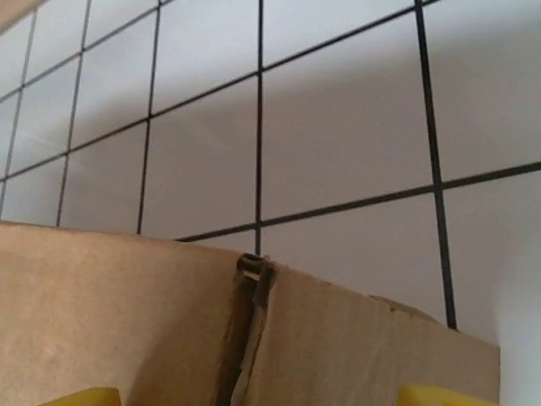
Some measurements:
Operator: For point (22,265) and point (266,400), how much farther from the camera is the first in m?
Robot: Close to 0.038m.
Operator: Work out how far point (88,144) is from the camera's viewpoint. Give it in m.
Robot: Depth: 0.416m.
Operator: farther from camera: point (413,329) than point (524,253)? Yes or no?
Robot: No
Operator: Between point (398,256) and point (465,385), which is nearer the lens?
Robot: Point (465,385), by the look of it.
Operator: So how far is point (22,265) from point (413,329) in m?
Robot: Somewhere around 0.095m.
